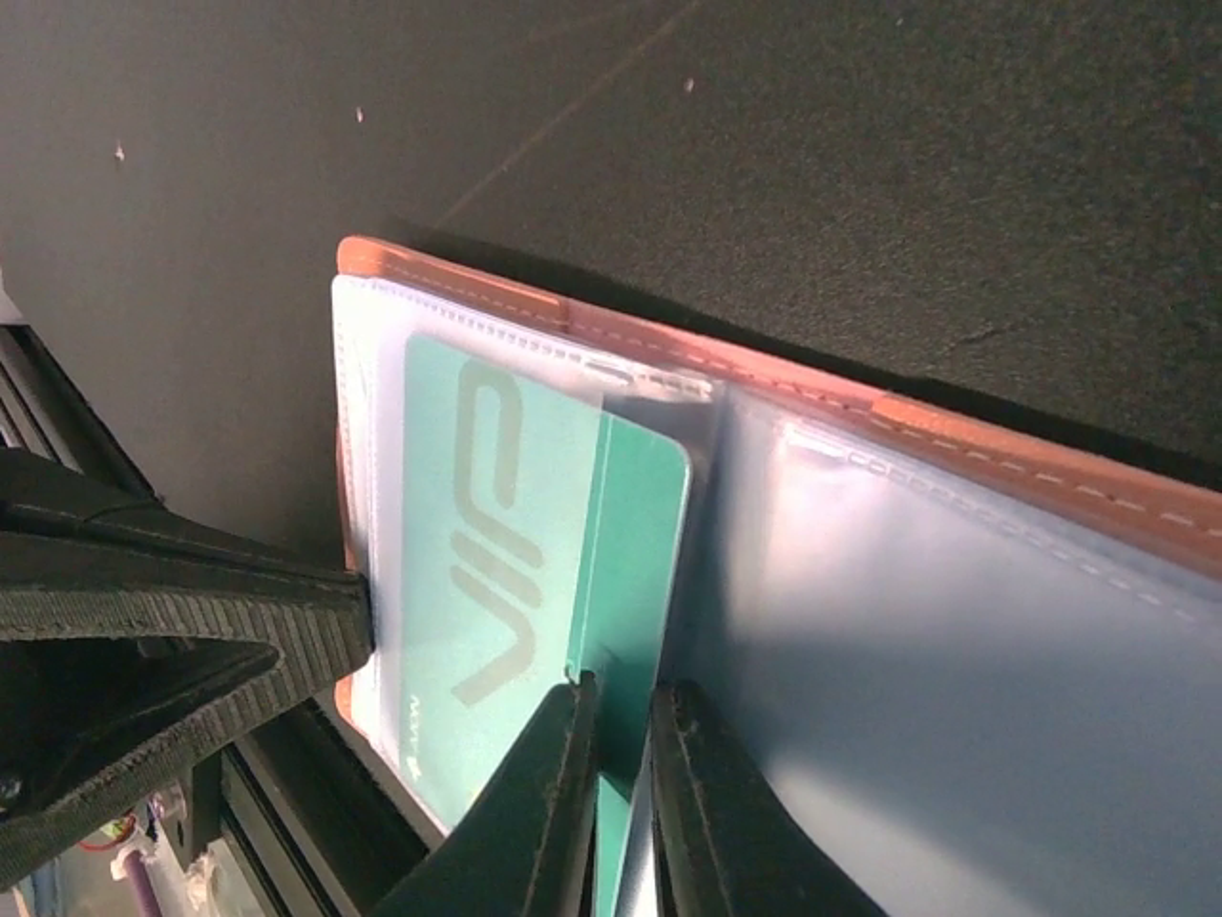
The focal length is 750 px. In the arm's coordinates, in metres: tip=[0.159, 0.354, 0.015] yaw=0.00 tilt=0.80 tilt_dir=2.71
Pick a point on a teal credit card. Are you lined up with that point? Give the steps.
Teal credit card: at (545, 505)
Spot straight below the gripper: (624, 721)
Gap right in the picture ≈ -0.011 m
Gap up in the picture ≈ 0.028 m
Picture right, in the arm's axes = (cos(yaw), sin(yaw)) = (cos(0.00), sin(0.00)) = (1.000, 0.000)
Picture up, in the arm's axes = (-sin(yaw), cos(yaw)) = (0.000, 1.000)
Move = gap right × picture right + gap up × picture up = -0.011 × (1.000, 0.000) + 0.028 × (0.000, 1.000) = (-0.011, 0.028) m
New position = tip + move = (0.159, 0.354) + (-0.011, 0.028) = (0.148, 0.382) m
Distance to move = √((-0.011)² + 0.028²) = 0.030 m
Lined up (within 0.02 m)? 0.030 ≥ 0.02, so no
